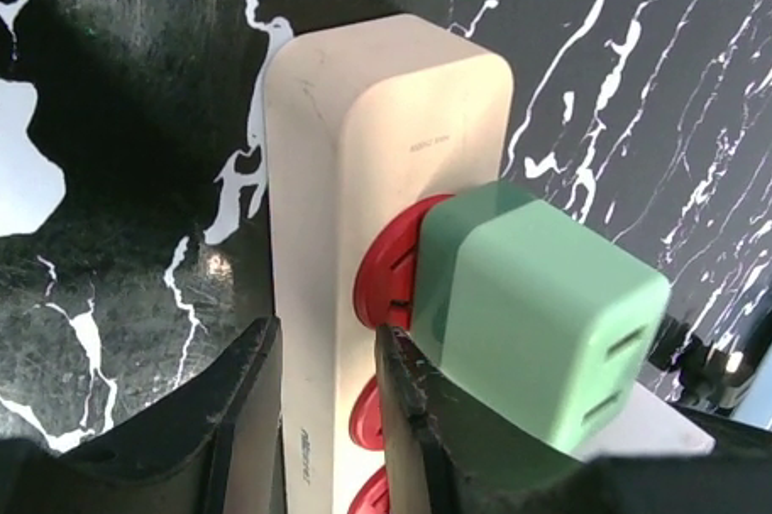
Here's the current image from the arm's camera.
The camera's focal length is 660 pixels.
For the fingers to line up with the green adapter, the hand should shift 4 centimeters right.
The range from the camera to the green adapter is 12 centimeters.
